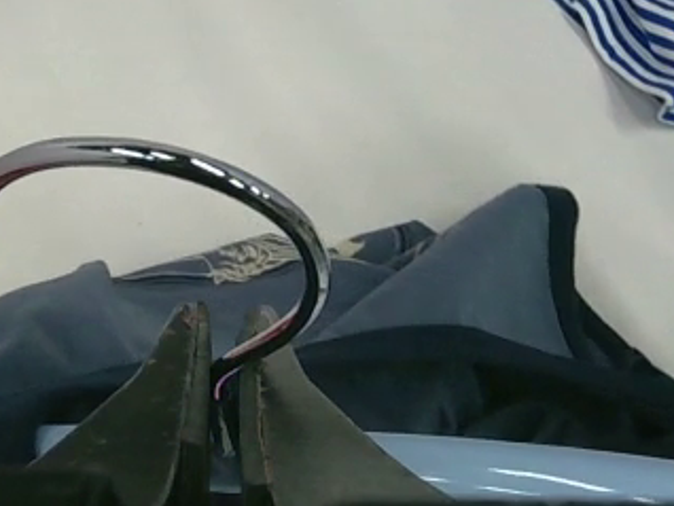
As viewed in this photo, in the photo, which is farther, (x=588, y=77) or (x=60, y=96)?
(x=588, y=77)

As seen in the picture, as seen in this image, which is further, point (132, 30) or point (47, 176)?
point (132, 30)

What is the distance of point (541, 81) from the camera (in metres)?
0.470

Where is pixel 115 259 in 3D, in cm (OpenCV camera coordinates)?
(-10.5, 0.3, 38.2)

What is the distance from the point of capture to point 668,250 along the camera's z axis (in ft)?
1.437

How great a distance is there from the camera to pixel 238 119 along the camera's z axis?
1.400 ft

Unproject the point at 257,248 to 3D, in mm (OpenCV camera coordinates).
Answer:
(-36, -2, 367)

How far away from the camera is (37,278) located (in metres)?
0.372

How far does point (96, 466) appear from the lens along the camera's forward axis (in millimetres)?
78

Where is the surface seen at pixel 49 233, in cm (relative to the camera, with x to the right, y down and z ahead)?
(-13.8, -0.9, 38.2)

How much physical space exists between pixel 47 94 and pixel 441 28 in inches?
8.74

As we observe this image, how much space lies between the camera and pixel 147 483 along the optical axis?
7.3cm

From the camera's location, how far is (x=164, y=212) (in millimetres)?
397

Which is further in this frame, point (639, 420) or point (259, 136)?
point (259, 136)

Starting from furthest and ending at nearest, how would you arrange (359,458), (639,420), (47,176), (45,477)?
1. (47,176)
2. (639,420)
3. (359,458)
4. (45,477)

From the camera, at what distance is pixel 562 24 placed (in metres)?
0.490

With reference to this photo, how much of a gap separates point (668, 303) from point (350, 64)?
0.200 metres

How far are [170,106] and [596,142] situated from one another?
226 millimetres

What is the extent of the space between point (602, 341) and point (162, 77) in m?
0.251

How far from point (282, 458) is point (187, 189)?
0.334 meters

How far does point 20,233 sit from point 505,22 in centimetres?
29.4

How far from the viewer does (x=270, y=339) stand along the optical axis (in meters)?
0.123

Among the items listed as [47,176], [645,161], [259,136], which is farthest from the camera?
[645,161]
